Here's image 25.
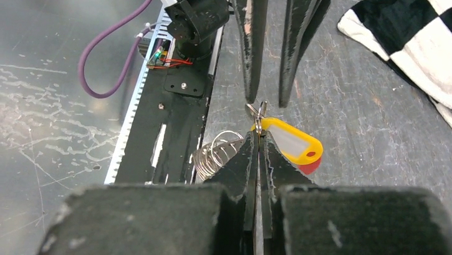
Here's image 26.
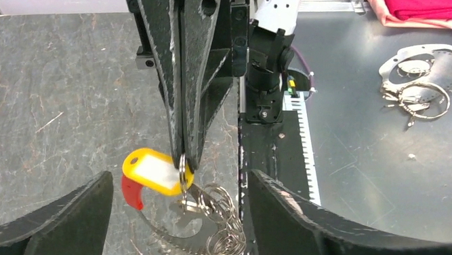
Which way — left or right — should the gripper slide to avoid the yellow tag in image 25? left
